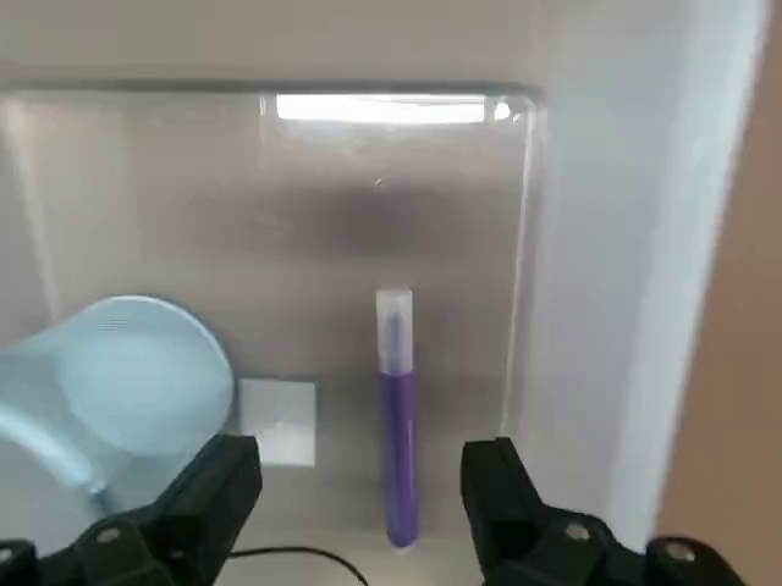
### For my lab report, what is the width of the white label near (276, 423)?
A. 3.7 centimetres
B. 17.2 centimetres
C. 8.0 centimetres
A

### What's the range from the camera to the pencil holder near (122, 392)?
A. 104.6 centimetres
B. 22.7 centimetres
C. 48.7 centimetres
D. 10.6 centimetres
B

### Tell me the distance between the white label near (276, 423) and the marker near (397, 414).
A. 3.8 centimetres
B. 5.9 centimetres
B

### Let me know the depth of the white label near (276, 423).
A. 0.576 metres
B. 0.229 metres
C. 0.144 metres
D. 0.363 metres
B

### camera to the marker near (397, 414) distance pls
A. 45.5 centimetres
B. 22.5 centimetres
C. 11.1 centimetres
B

